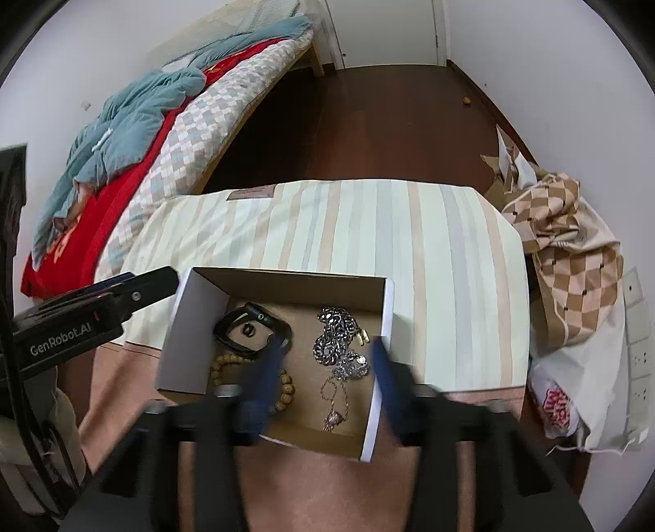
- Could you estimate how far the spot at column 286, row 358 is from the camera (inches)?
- Around 8.9 inches.
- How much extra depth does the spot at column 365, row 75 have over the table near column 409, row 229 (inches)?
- Around 45.4 inches.
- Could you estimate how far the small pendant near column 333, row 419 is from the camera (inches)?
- Around 7.6 inches.
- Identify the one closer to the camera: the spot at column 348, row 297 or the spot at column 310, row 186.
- The spot at column 348, row 297.
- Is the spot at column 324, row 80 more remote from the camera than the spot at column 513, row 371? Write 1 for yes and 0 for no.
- 1
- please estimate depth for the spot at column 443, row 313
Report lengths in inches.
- Around 8.3 inches.
